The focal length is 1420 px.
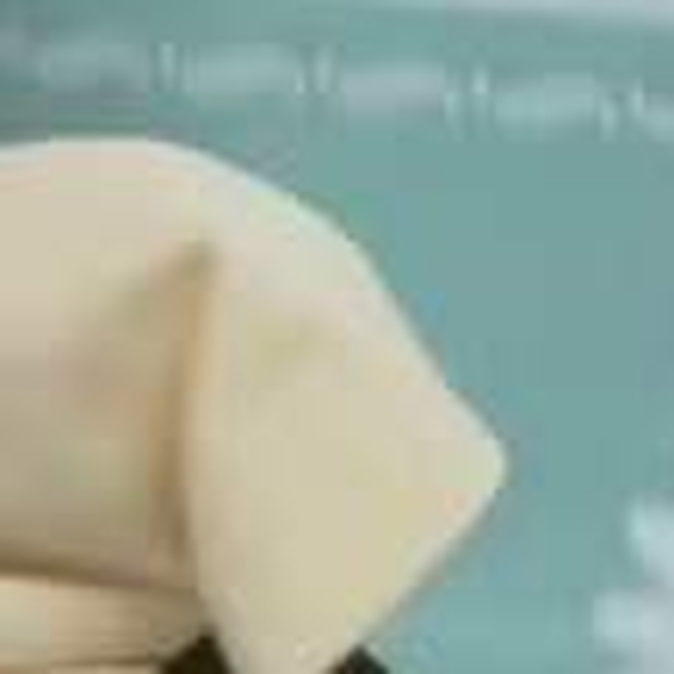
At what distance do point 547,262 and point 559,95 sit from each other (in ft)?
0.13

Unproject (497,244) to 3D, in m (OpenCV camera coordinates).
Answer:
(0.039, -0.022, 0.346)

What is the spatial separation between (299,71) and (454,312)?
0.227ft

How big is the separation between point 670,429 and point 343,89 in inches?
4.51

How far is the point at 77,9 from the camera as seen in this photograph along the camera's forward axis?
0.34m

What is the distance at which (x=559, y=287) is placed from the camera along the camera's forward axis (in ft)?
1.14

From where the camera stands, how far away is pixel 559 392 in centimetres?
34.9

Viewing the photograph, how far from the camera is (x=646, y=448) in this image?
350 mm

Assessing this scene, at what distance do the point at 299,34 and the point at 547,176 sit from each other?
0.07 m

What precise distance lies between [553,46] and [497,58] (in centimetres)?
1.4

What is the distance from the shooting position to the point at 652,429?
35.0 centimetres

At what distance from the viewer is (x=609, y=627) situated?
0.36m

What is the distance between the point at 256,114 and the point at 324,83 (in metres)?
0.02

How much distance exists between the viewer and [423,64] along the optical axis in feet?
1.12

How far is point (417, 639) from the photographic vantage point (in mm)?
359

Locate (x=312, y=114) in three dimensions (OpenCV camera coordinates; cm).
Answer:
(-0.6, -5.3, 34.1)

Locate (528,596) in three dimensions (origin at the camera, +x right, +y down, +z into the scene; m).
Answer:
(0.048, 0.065, 0.356)

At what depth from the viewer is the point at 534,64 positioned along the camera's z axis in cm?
34.3
